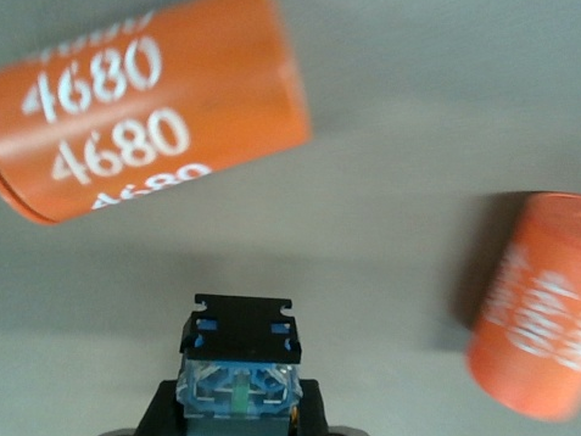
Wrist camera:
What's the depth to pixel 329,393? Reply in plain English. I'd estimate 23.3 centimeters.
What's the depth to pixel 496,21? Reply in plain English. I'd estimate 15.2 centimeters.
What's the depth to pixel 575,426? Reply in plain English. I'd estimate 27.4 centimeters.
